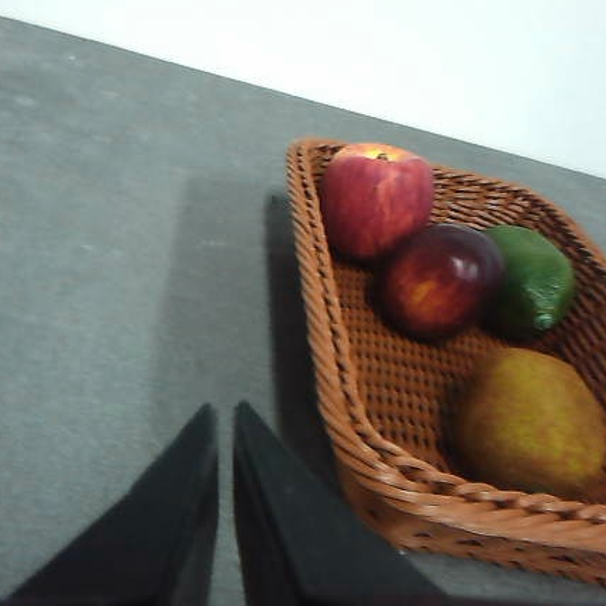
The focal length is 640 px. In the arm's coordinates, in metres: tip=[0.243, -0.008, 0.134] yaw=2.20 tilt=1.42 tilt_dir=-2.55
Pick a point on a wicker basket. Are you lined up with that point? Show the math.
Wicker basket: pixel (357, 438)
Where the gripper would land if lowered straight down: below the image
Offset right in the image ≈ 0.054 m
Offset up in the image ≈ 0.057 m
Image right, in the arm's axes = (cos(yaw), sin(yaw)) = (cos(2.20), sin(2.20)) = (-0.589, 0.808)
Image up, in the arm's axes = (-sin(yaw), cos(yaw)) = (-0.808, -0.589)
Move = offset right × image right + offset up × image up = 0.054 × (-0.589, 0.808) + 0.057 × (-0.808, -0.589) = (-0.078, 0.010) m
Target = tip + move = (0.243, -0.008) + (-0.078, 0.010) = (0.165, 0.002) m
Distance to move = √((-0.078)² + 0.010²) = 0.079 m
Lined up (within 0.02 m)? 0.079 ≥ 0.02, so no
